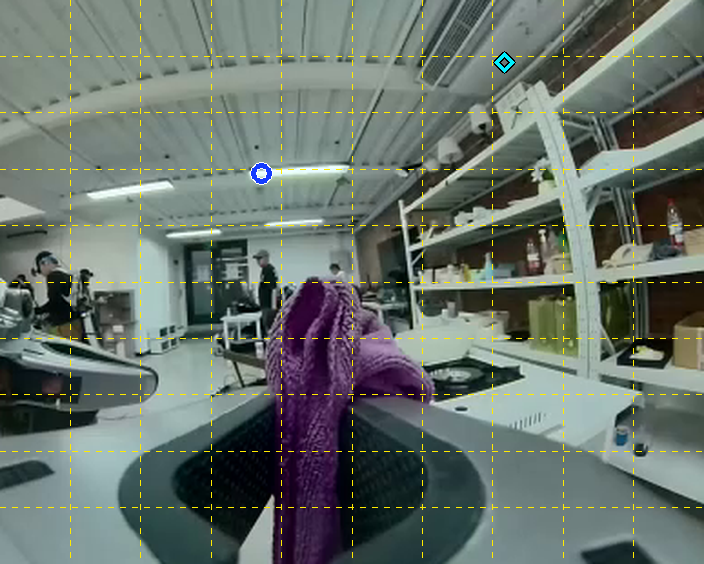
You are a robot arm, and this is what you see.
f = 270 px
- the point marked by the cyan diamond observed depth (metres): 1.64
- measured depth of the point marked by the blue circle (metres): 2.96
